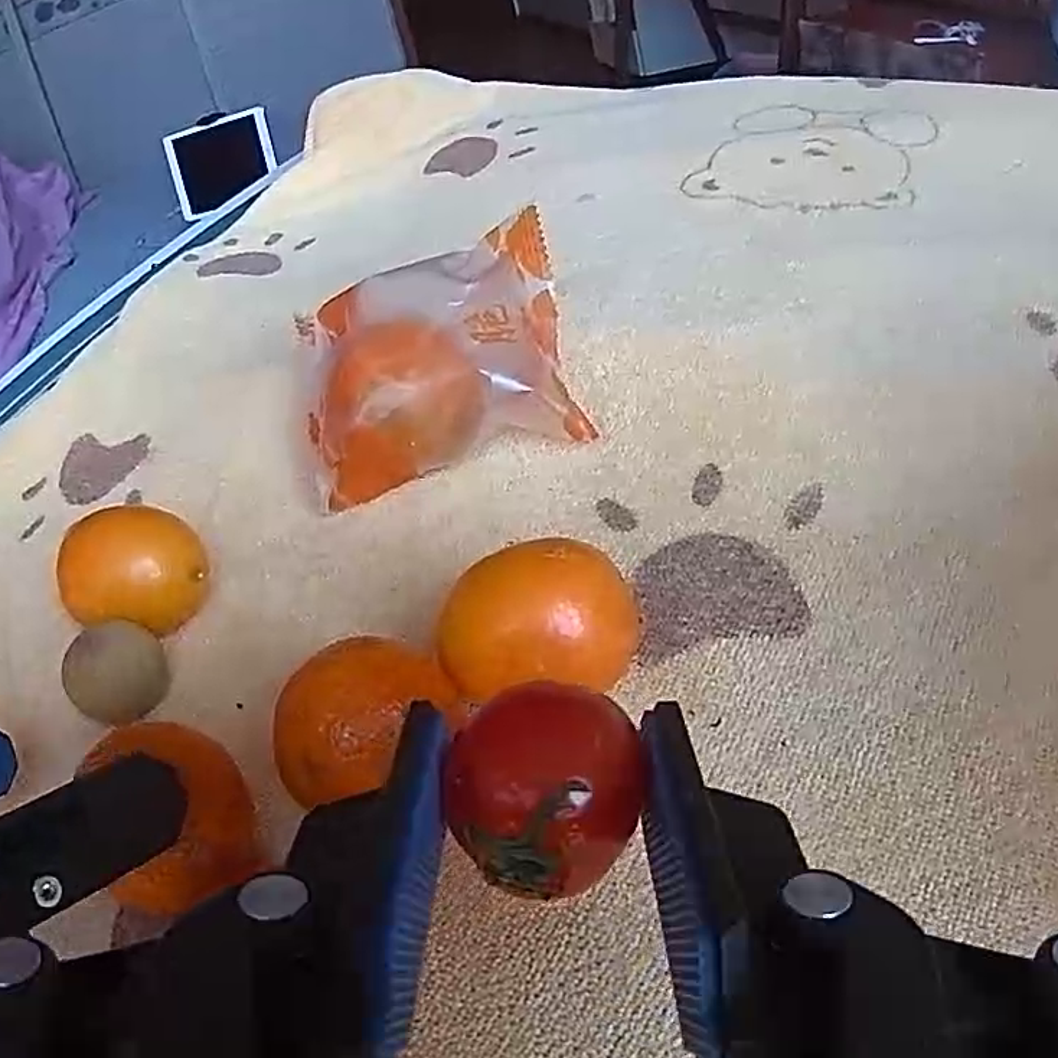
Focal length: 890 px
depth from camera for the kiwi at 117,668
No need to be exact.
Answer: 20 cm
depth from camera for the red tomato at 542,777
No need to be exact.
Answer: 11 cm
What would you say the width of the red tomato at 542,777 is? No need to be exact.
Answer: 3 cm
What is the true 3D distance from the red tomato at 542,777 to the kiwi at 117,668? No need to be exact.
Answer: 14 cm
